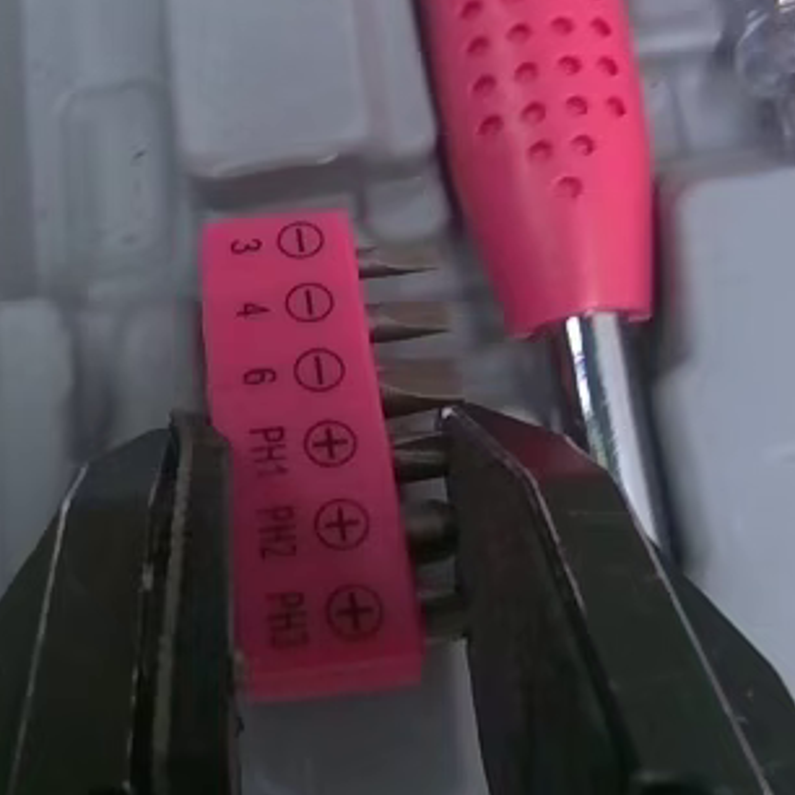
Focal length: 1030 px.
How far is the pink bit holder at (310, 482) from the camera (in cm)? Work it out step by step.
Actual size ≈ 4.9 cm
Opposite edges: (278, 213), (337, 696)
Apparent size = √((337 - 278)² + (696 - 213)²) = 487 px
Distance from the camera = focal length × actual size / apparent size = 1030 × 4.9 / 487 = 10.4 cm
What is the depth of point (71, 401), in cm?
11.2
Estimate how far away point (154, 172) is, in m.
0.12
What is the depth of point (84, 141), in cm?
12.4
